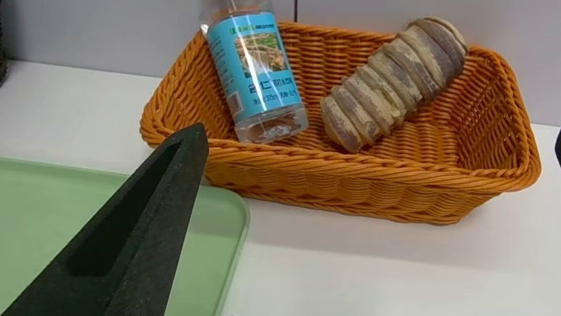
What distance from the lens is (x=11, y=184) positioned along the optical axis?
0.424 m

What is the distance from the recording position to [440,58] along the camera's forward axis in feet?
1.292

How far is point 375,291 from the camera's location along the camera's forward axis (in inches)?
13.29

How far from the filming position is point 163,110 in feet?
1.175

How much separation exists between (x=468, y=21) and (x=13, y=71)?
501 mm

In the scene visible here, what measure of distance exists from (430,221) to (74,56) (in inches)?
17.06

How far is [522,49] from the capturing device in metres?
0.428

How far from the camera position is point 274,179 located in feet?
1.176

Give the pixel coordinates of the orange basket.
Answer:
(379,183)

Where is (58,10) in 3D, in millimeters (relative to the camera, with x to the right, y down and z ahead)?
(-230, -155, 514)

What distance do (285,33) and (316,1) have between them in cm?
4.2

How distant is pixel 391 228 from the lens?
1.256 ft

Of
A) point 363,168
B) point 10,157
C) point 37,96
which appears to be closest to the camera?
point 363,168

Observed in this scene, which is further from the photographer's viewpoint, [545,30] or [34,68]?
[34,68]

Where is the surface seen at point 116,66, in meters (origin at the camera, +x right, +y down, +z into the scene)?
(-0.183, -0.104, 0.551)

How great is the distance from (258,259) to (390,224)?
0.115 m

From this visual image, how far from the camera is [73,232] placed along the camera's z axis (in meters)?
0.384

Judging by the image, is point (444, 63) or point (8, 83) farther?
point (8, 83)
